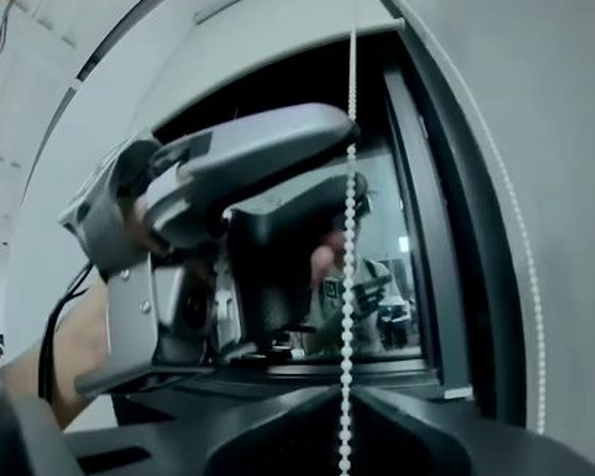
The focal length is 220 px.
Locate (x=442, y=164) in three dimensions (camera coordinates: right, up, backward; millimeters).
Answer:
(178, 102, -242)

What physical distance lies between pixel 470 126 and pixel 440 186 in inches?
3.34

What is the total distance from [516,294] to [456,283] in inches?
2.68

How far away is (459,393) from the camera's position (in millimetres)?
164

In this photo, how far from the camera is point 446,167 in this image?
0.229m

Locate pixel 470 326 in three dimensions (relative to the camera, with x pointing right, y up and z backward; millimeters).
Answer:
(189, -94, -183)

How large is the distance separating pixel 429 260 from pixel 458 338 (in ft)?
0.319

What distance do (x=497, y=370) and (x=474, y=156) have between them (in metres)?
0.233

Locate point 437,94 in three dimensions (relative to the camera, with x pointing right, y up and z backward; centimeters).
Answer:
(17.6, 20.6, -24.2)

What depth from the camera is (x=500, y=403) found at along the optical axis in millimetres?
116

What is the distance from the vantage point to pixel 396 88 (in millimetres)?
315

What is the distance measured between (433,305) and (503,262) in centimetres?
9.5

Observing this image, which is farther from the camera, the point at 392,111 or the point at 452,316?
the point at 392,111

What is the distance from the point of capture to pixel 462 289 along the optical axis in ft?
0.649

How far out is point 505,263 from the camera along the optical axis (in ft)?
0.504

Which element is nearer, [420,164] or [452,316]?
[452,316]

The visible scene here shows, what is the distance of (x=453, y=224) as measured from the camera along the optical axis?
225 millimetres

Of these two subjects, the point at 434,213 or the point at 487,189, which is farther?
the point at 434,213

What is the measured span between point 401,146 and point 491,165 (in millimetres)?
142

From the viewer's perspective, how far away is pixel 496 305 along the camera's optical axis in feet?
0.483

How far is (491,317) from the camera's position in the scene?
147 millimetres
